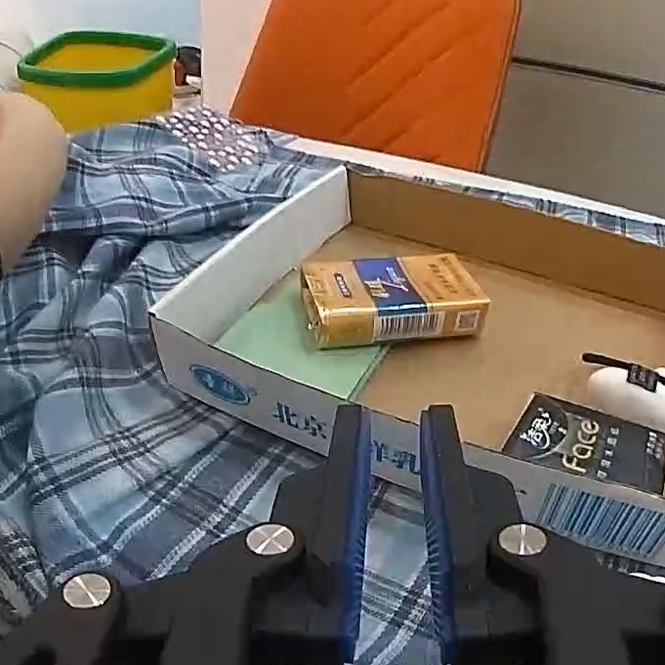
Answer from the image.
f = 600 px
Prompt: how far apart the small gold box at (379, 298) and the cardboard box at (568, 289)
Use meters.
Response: Roughly 0.127 meters.

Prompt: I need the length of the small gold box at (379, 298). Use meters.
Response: Roughly 0.089 meters.

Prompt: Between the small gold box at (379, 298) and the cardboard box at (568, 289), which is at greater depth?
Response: The cardboard box.

